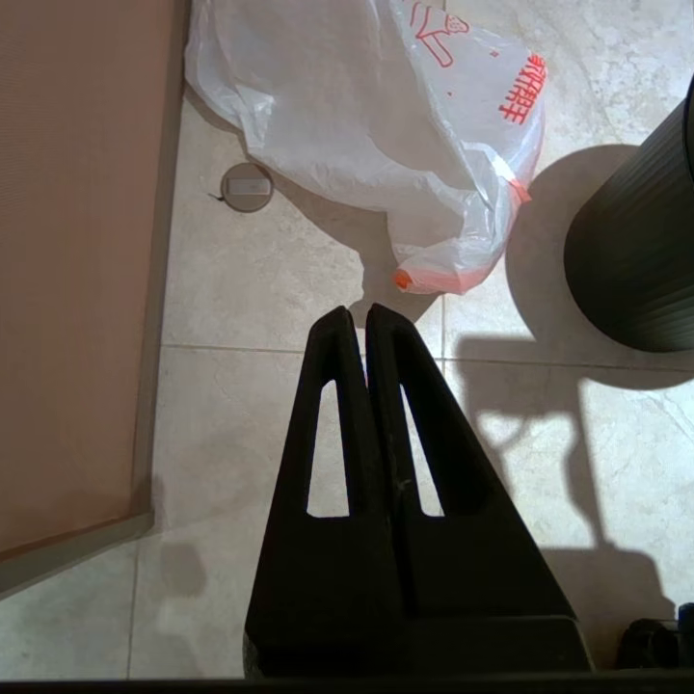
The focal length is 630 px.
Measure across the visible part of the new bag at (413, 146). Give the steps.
Real size ≈ 31.6 cm
Opposite edges: (243, 137), (539, 153)
Size in the image = sqrt((539 - 243)^2 + (153 - 137)^2) = 296 px
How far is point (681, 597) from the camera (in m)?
0.622
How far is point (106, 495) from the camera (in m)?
0.516
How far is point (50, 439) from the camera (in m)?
0.399
